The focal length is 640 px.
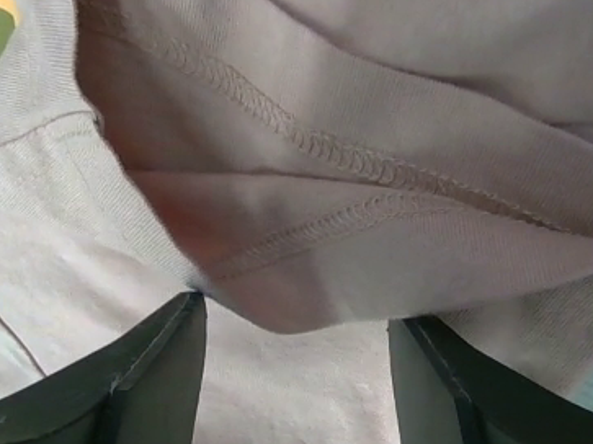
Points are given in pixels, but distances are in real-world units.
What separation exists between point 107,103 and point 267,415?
0.10 metres

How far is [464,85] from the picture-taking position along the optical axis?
0.397 feet

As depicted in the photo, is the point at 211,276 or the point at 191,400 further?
the point at 211,276

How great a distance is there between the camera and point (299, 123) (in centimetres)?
13.7

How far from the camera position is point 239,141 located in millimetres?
146

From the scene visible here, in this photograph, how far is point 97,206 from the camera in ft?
0.52

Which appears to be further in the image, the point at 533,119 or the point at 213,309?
the point at 213,309

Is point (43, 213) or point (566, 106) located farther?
point (43, 213)

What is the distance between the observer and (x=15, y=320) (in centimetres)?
21.3

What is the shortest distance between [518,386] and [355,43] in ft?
0.23

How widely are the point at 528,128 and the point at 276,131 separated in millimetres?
52

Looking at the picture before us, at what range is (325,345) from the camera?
163 millimetres

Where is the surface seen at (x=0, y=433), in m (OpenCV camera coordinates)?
(-0.031, 0.022, 0.066)

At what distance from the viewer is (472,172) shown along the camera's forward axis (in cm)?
12.8

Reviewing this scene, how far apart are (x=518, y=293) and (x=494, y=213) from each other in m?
0.02

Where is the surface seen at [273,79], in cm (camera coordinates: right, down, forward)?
(-0.5, -3.0, 13.4)

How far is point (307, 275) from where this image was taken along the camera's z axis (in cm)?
14.7

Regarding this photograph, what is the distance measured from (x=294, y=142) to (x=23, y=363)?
143 mm

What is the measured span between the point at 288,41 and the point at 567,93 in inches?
2.12

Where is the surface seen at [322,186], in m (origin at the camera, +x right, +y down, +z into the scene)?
(0.006, -0.008, 0.141)

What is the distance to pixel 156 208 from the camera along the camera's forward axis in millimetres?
157

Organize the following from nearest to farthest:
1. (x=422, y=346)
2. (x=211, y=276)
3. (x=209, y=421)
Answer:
(x=422, y=346)
(x=211, y=276)
(x=209, y=421)

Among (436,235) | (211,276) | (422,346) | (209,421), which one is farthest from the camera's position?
(209,421)
